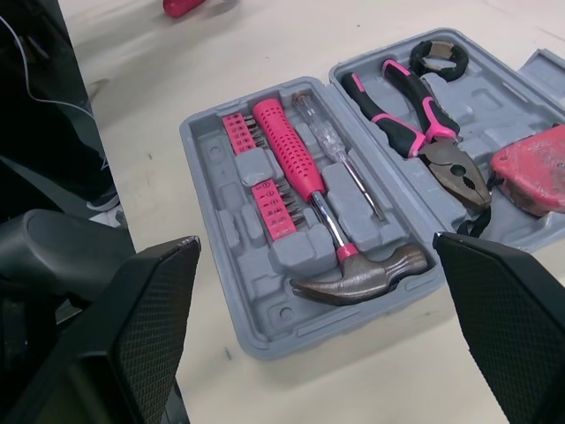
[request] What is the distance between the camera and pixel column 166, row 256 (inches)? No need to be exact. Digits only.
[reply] 3
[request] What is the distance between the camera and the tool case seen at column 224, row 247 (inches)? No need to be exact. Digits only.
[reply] 8
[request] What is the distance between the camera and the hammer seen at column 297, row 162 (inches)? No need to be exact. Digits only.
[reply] 9
